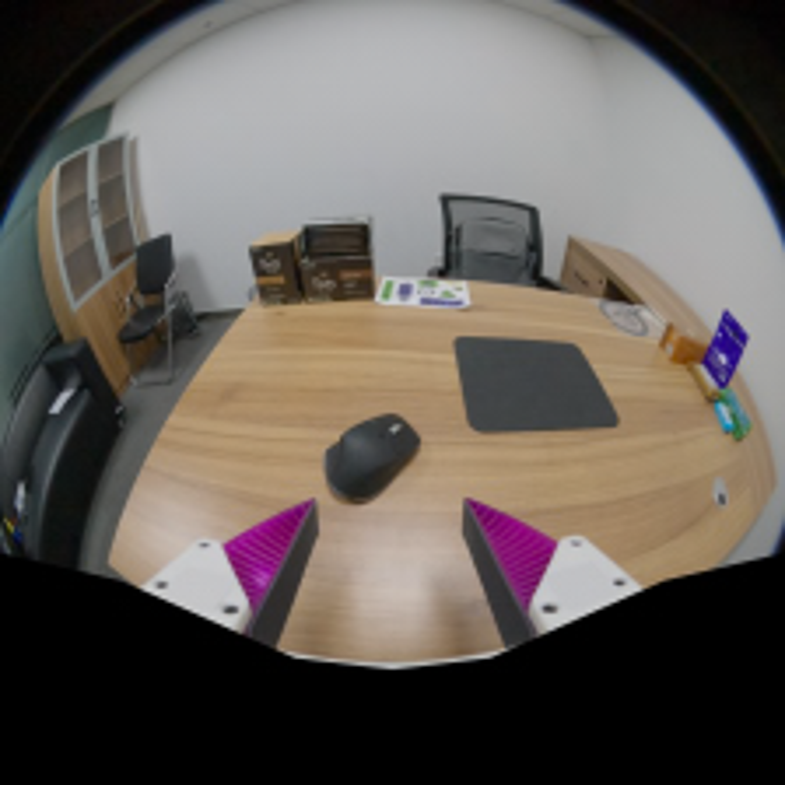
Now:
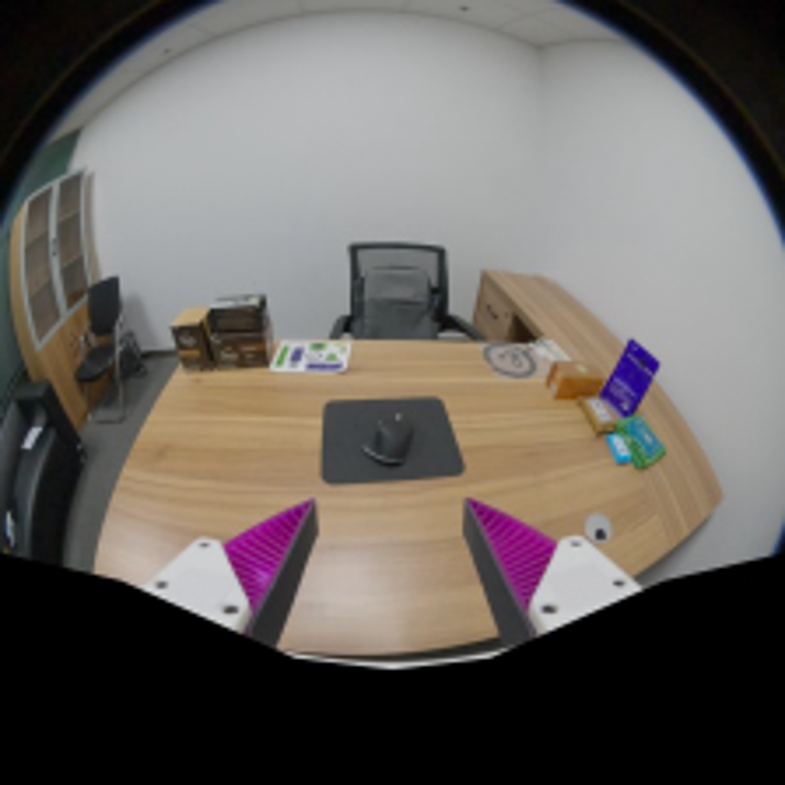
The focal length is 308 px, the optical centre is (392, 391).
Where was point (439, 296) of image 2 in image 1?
[535, 254]
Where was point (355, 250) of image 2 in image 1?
[446, 201]
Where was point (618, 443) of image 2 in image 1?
[724, 411]
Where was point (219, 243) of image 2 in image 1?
[285, 198]
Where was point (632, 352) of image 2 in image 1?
[727, 322]
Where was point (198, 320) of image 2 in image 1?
[287, 240]
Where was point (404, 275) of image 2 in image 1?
[502, 227]
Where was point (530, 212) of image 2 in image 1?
[606, 185]
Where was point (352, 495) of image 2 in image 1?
[510, 447]
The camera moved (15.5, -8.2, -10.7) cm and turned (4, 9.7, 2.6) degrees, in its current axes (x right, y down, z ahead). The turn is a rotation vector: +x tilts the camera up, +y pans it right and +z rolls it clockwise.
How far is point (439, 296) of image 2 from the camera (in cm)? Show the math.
Match in image 1: (535, 254)
Lens distortion: too large to triangulate
Estimated depth ≈ 123.9 cm
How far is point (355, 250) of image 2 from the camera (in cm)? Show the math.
Match in image 1: (446, 201)
Lens distortion: too large to triangulate
Estimated depth ≈ 117.6 cm
